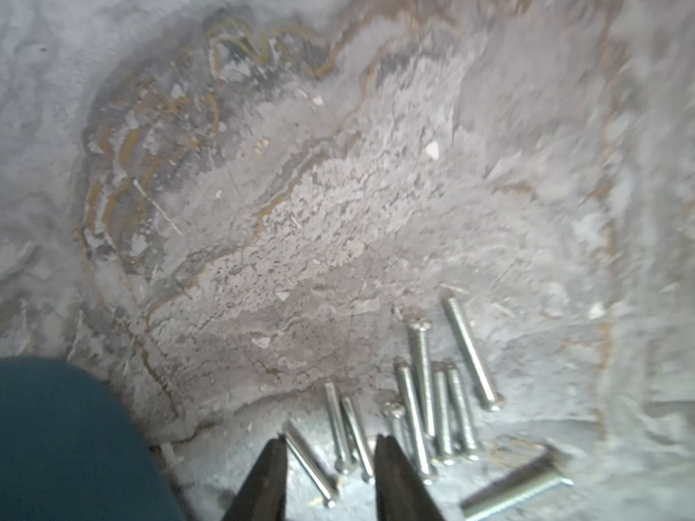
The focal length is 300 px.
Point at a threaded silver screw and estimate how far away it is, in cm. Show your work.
Position in the image: (421, 325)
Edges: (419, 319), (424, 433)
Span in pixels = √((424 − 419)² + (433 − 319)²) = 114 px
Physical span ≈ 4.2 cm
Distance from the camera = focal length × physical span ÷ span in pixels = 300 × 4.2 ÷ 114 = 11.1 cm
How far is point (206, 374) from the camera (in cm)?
11.6
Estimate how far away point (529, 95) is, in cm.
10.5
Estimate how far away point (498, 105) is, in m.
0.106
